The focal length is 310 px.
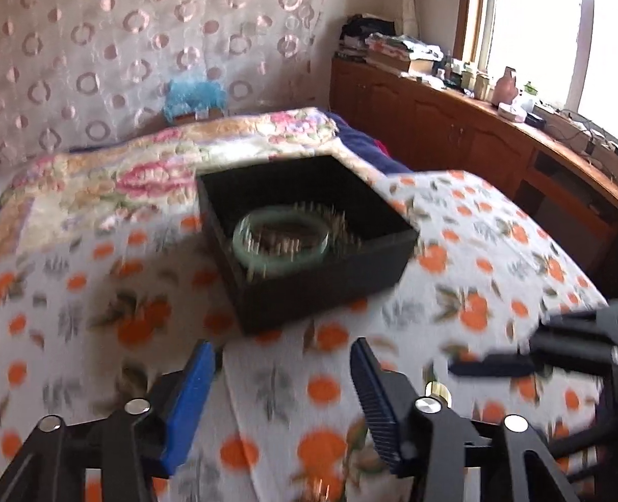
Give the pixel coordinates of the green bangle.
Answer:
[281, 239]

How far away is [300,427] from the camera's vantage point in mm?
156

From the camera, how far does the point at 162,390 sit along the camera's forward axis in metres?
0.079

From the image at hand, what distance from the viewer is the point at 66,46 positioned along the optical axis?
1072mm

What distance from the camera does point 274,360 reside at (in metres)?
0.186

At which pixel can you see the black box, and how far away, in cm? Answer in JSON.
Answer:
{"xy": [309, 277], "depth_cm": 17.9}

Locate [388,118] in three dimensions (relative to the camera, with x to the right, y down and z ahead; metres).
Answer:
(0.482, -0.786, 1.707)

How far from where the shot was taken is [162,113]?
167.8 cm

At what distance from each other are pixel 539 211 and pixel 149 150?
188.1cm

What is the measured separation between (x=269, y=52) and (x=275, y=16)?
0.260 m

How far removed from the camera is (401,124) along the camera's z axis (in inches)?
64.42

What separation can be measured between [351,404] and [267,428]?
5.1cm

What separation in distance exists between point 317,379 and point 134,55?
6.484 ft

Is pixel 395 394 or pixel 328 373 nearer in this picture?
pixel 395 394

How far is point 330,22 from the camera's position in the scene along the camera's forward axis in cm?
174.3

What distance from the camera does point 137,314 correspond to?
19.7cm

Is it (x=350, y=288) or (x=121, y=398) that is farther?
(x=350, y=288)

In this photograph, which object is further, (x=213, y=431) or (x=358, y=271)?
(x=358, y=271)

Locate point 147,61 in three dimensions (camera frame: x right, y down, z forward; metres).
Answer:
(-0.923, -1.145, 1.433)
